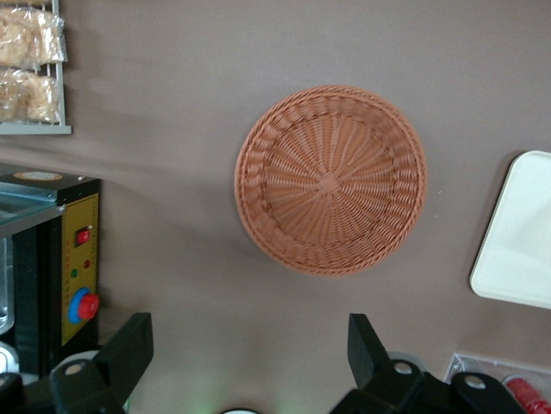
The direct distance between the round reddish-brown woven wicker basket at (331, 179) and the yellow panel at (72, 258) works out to 16.7 in.
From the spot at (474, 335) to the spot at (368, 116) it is 18.3 in.
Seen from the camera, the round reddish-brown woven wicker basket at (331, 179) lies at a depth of 21.5 in.
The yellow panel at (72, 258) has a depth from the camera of 20.0 in.
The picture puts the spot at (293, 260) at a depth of 21.2 in.
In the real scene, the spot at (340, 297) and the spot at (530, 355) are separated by 15.4 in, point to point.
